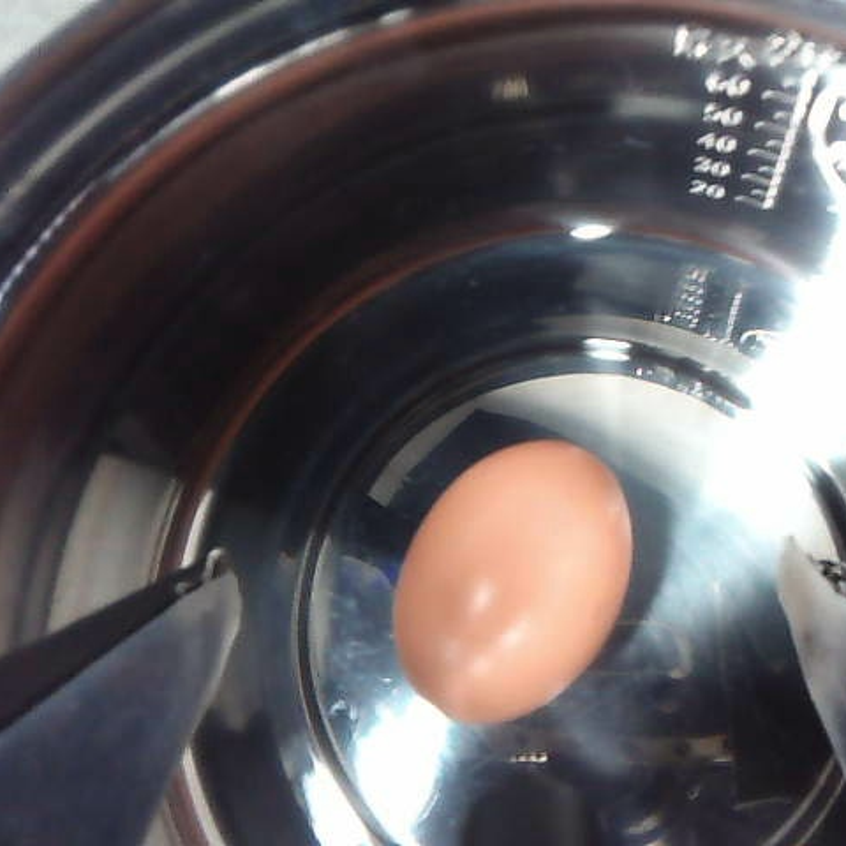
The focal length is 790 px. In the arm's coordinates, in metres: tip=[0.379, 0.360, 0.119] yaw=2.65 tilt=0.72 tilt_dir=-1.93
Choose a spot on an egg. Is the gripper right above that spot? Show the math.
Egg: at (515, 580)
Spot straight below the gripper: (520, 580)
Gap right in the image: about -0.001 m
Gap up in the image: about 0.000 m
Image right, in the arm's axes = (cos(yaw), sin(yaw)) = (cos(2.65), sin(2.65)) = (-0.882, 0.472)
Image up, in the arm's axes = (-sin(yaw), cos(yaw)) = (-0.472, -0.882)
Move = gap right * image right + gap up * image up = -0.001 * (-0.882, 0.472) + 0.000 * (-0.472, -0.882) = (0.001, 0.000) m
Target = tip + move = (0.379, 0.360) + (0.001, 0.000) = (0.380, 0.360) m
Length of the move = sqrt(0.001^2 + 0.000^2) = 0.001 m
Lined up (within 0.02 m)? 0.001 < 0.02, so yes
